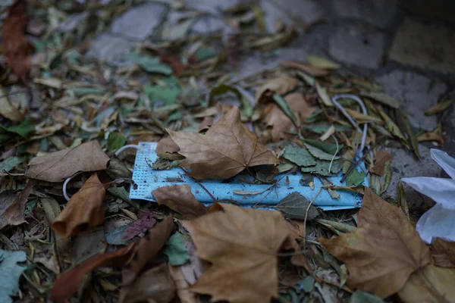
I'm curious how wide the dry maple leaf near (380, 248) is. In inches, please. 3.0 inches
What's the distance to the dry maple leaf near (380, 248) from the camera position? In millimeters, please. 355 millimeters
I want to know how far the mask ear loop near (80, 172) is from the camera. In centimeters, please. 39.4 centimeters
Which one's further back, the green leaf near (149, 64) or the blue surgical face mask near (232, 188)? the green leaf
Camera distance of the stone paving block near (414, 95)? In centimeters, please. 47.3 centimeters
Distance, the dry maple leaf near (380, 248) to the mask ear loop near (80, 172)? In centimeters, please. 22.7 centimeters
